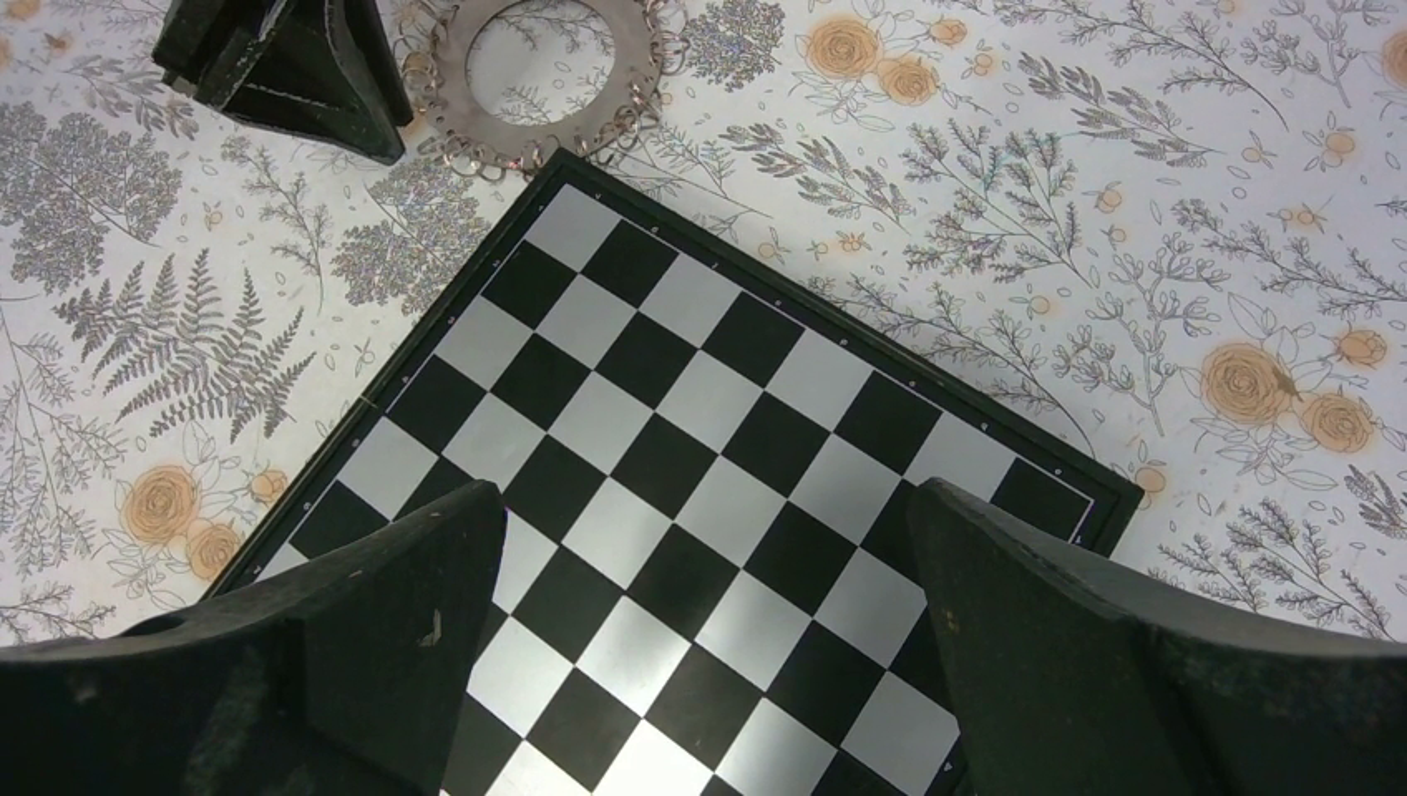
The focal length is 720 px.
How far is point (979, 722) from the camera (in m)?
0.113
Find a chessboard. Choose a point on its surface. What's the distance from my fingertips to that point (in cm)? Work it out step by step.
Where the fingertips would meet: pixel (706, 494), depth ≈ 14.9 cm
Chessboard: pixel (705, 431), depth ≈ 32.0 cm
Ahead = object depth - fingertip depth = 32.0 - 14.9 = 17.1 cm
Right of the fingertips ≈ -0.1 cm
Down from the fingertips ≈ -0.7 cm
Distance = sqrt(ahead^2 + right^2 + down^2) = sqrt(17.1^2 + (-0.1)^2 + (-0.7)^2) = 17.1 cm
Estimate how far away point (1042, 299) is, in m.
0.344
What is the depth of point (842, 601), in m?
0.297
